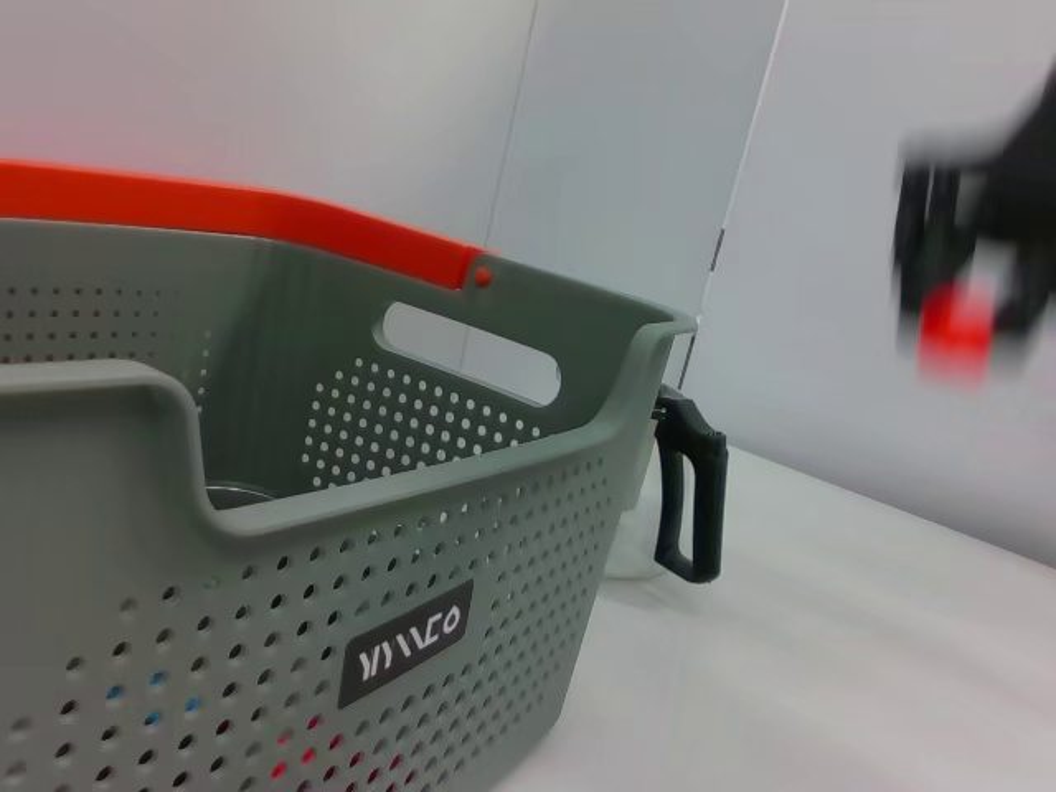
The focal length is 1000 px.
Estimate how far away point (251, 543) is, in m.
0.223
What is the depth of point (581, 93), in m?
0.741
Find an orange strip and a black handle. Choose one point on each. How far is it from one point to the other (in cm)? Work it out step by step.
Orange strip: pixel (38, 190), depth ≈ 42.3 cm
Black handle: pixel (683, 433), depth ≈ 59.4 cm
Difference across the image ≈ 31.6 cm
Depth difference = 59.4 - 42.3 = 17.1 cm
Straight-line distance = √(difference across the image² + depth difference²) = √(31.6² + 17.1²) = 35.9 cm
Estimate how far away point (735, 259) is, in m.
1.012
